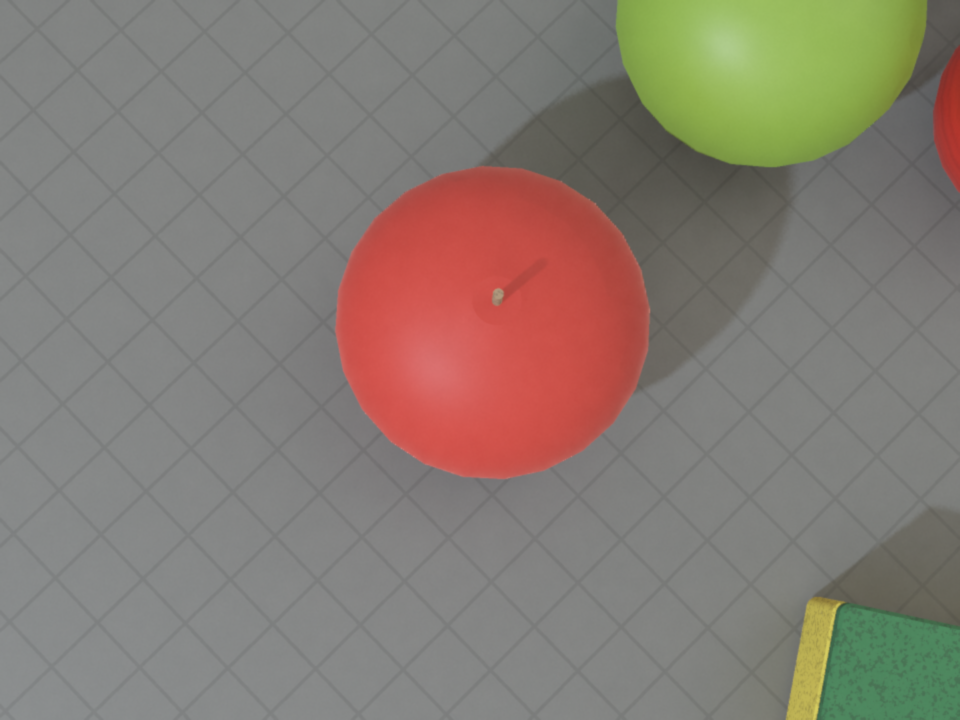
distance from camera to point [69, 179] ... 42.5 centimeters
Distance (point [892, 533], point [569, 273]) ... 13.8 centimeters
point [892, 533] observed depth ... 41.8 centimeters
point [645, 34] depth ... 37.7 centimeters
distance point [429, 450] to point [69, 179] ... 14.6 centimeters
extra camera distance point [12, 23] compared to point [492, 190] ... 7.1 centimeters
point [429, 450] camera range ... 36.4 centimeters
